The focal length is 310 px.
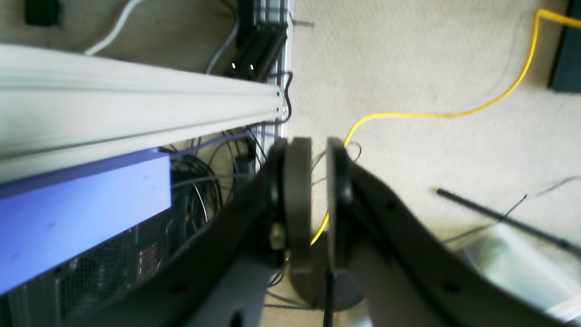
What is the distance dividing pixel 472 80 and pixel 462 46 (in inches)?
2.87

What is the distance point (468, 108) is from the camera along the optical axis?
2.186 ft

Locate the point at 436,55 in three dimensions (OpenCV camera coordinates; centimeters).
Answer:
(31.3, -23.0, 65.5)

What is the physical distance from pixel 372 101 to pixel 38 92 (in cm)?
62.4

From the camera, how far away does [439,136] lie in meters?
0.688

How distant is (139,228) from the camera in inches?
22.30

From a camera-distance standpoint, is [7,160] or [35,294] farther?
[35,294]

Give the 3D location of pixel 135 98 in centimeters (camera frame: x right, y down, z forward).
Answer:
(-10.7, -4.5, 23.0)

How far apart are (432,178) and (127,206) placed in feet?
2.192

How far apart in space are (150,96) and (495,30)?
27.16 inches

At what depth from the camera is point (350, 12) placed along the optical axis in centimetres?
66.6

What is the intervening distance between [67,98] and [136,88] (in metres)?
0.056

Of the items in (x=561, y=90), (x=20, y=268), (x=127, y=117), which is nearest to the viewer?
(x=20, y=268)

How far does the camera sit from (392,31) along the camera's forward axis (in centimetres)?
66.0

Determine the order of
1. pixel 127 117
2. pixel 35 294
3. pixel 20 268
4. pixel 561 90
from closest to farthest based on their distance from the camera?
pixel 20 268 < pixel 127 117 < pixel 35 294 < pixel 561 90

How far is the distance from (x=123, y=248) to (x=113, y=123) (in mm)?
395

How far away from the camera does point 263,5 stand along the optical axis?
660mm

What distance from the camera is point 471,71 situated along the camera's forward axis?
2.134ft

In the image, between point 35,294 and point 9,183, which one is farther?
point 35,294

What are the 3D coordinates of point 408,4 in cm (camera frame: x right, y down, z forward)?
(24.5, -32.9, 64.4)

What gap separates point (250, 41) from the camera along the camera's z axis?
0.603 meters

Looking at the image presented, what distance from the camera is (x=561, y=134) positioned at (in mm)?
646

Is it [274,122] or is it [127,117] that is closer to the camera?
[127,117]
